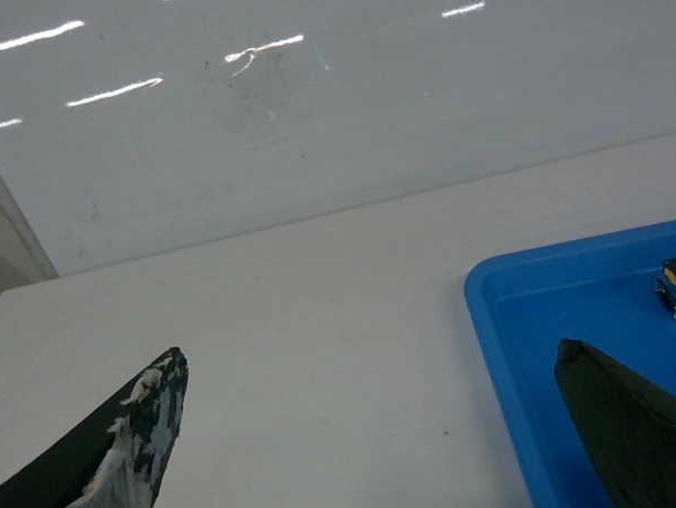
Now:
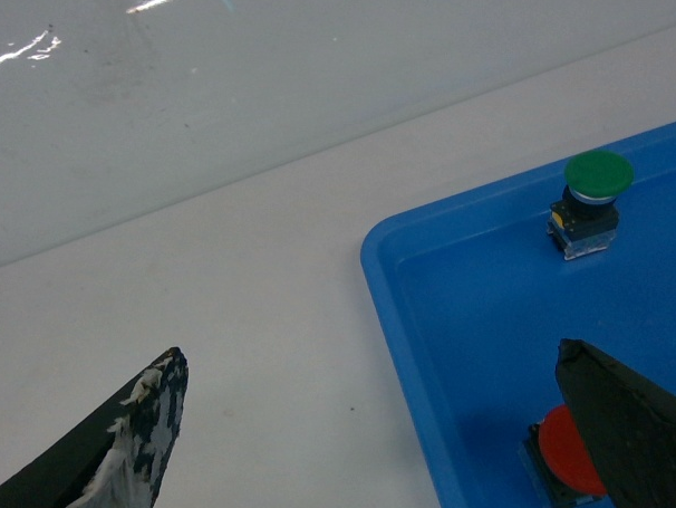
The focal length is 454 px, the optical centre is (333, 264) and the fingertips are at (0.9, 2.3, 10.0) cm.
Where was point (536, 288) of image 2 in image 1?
[642, 342]
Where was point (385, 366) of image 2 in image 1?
[484, 396]
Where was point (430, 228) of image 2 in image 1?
[534, 271]
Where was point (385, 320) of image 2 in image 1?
[487, 353]
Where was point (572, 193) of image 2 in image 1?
out of view
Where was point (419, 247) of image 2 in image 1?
[522, 288]
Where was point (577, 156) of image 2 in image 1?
out of view
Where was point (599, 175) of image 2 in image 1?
out of view
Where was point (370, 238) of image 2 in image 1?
[474, 274]
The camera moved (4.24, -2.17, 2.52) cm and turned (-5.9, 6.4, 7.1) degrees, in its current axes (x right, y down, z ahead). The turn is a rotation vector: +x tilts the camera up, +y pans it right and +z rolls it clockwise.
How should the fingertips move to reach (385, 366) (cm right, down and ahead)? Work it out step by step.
In image 1: (484, 396)
Lens distortion: small
Corrected for the turn = (484, 396) rotated by (5.9, -6.4, -7.1) degrees = (438, 328)
Disparity in x = 438 - 385 = 53 px
Pixels from centre = 438 - 333 = 105 px
Depth = (focal length * move right - pixels from centre * move ahead) / disparity = (454 * 4.24 - 105 * 2.52) / 53 = (1924.96 - 264.6) / 53 = 1660.36 / 53 = 31.3 cm
Right of the camera = (x - centre x) * depth / focal length = (385 - 333) * 31.3 / 454 = 3.6 cm
Down from the camera = (y - centre y) * depth / focal length = (366 - 264) * 31.3 / 454 = 7.0 cm
From the fingertips = (right, down, depth) - fingertips = (3.6, 7.0, 31.3) - (0.9, 2.3, 10.0) = (2.7, 4.7, 21.3) cm
Would closing now pinch that exact spot? no
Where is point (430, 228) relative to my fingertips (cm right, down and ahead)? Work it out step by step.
In image 1: (534, 271)
Lens distortion: small
Corrected for the turn = (534, 271) rotated by (5.9, -6.4, -7.1) degrees = (474, 204)
Disparity in x = 474 - 430 = 44 px
Pixels from centre = 474 - 333 = 141 px
Depth = (focal length * move right - pixels from centre * move ahead) / disparity = (454 * 4.24 - 141 * 2.52) / 44 = (1924.96 - 355.32) / 44 = 1569.64 / 44 = 35.7 cm
Right of the camera = (x - centre x) * depth / focal length = (430 - 333) * 35.7 / 454 = 7.6 cm
Down from the camera = (y - centre y) * depth / focal length = (228 - 264) * 35.7 / 454 = -2.8 cm
From the fingertips = (right, down, depth) - fingertips = (7.6, -2.8, 35.7) - (0.9, 2.3, 10.0) = (6.7, -5.1, 25.7) cm
Would closing now pinch that exact spot? no
